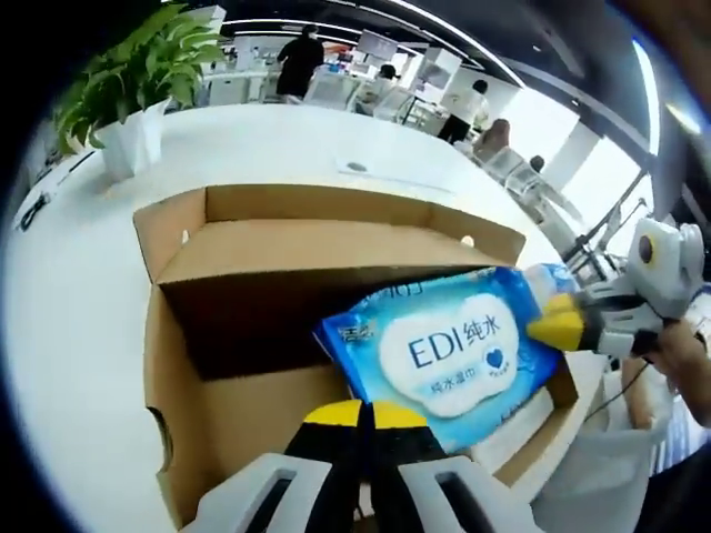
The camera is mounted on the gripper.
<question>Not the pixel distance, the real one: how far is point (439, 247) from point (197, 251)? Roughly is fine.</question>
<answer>~8 in</answer>
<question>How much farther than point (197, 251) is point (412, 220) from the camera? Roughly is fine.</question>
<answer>~7 in</answer>
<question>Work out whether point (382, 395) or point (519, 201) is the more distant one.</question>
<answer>Point (519, 201)</answer>
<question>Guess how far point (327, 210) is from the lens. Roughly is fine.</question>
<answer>~10 in</answer>
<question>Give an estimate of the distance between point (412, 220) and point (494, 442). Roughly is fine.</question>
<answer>~11 in</answer>
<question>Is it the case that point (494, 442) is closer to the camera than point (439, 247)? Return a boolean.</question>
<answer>True</answer>
